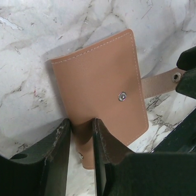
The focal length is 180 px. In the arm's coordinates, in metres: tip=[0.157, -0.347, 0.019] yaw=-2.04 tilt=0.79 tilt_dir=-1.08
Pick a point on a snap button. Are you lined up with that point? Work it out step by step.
Snap button: at (122, 96)
Spot straight below the gripper: (82, 122)
Error right in the image ≈ 0.035 m
Error up in the image ≈ 0.020 m
Image right, in the arm's axes = (cos(yaw), sin(yaw)) = (cos(-2.04), sin(-2.04)) = (-0.452, -0.892)
Image up, in the arm's axes = (-sin(yaw), cos(yaw)) = (0.892, -0.452)
Move = error right * image right + error up * image up = 0.035 * (-0.452, -0.892) + 0.020 * (0.892, -0.452) = (0.002, -0.040) m
Goal = tip + move = (0.157, -0.347) + (0.002, -0.040) = (0.159, -0.387) m
Length of the move = sqrt(0.002^2 + (-0.040)^2) = 0.040 m
Lined up (within 0.02 m)? 0.040 >= 0.02, so no
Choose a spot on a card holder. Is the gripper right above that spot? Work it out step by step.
Card holder: at (100, 81)
Spot straight below the gripper: (82, 122)
Error right in the image ≈ 0.012 m
Error up in the image ≈ 0.034 m
Image right, in the arm's axes = (cos(yaw), sin(yaw)) = (cos(-2.04), sin(-2.04)) = (-0.452, -0.892)
Image up, in the arm's axes = (-sin(yaw), cos(yaw)) = (0.892, -0.452)
Move = error right * image right + error up * image up = 0.012 * (-0.452, -0.892) + 0.034 * (0.892, -0.452) = (0.025, -0.026) m
Goal = tip + move = (0.157, -0.347) + (0.025, -0.026) = (0.182, -0.373) m
Length of the move = sqrt(0.025^2 + (-0.026)^2) = 0.036 m
Lined up (within 0.02 m)? 0.036 >= 0.02, so no
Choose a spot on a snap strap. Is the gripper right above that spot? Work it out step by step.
Snap strap: at (157, 85)
Spot straight below the gripper: (82, 122)
Error right in the image ≈ 0.071 m
Error up in the image ≈ 0.028 m
Image right, in the arm's axes = (cos(yaw), sin(yaw)) = (cos(-2.04), sin(-2.04)) = (-0.452, -0.892)
Image up, in the arm's axes = (-sin(yaw), cos(yaw)) = (0.892, -0.452)
Move = error right * image right + error up * image up = 0.071 * (-0.452, -0.892) + 0.028 * (0.892, -0.452) = (-0.007, -0.076) m
Goal = tip + move = (0.157, -0.347) + (-0.007, -0.076) = (0.150, -0.423) m
Length of the move = sqrt((-0.007)^2 + (-0.076)^2) = 0.076 m
Lined up (within 0.02 m)? 0.076 >= 0.02, so no
